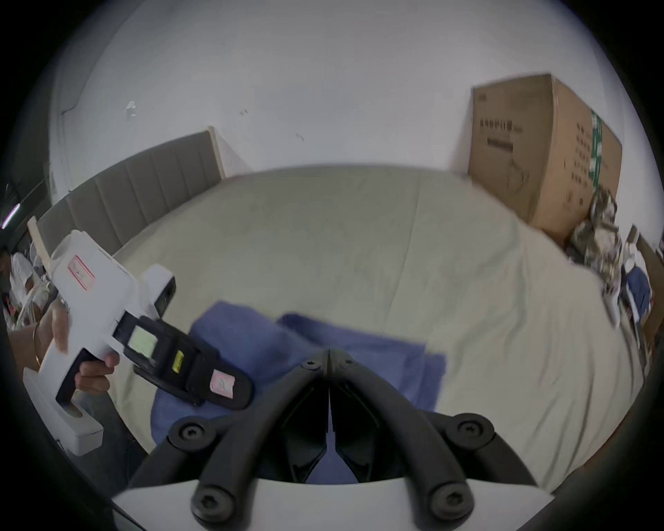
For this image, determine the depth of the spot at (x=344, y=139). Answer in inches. 34.7
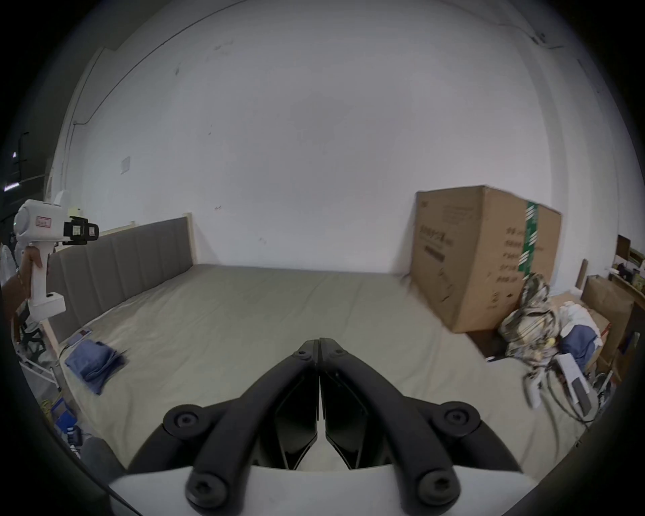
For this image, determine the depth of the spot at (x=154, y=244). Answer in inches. 32.5
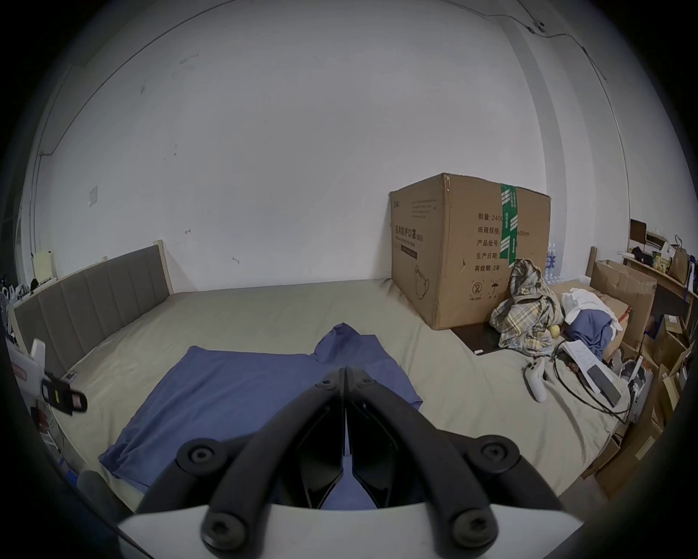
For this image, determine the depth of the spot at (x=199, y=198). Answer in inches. 38.2
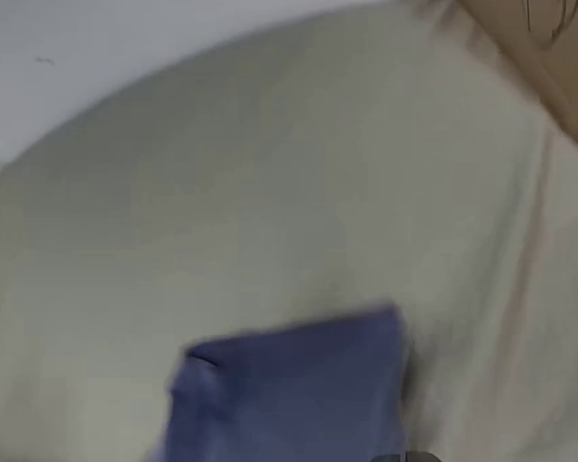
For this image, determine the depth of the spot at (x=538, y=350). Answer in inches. 7.3
